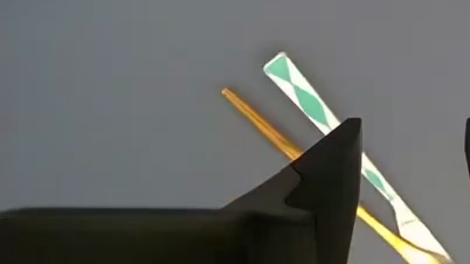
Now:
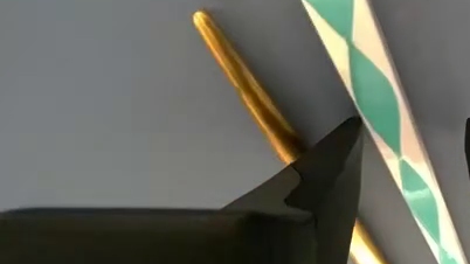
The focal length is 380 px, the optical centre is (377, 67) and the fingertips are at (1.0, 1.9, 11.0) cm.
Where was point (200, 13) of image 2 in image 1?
[225, 89]
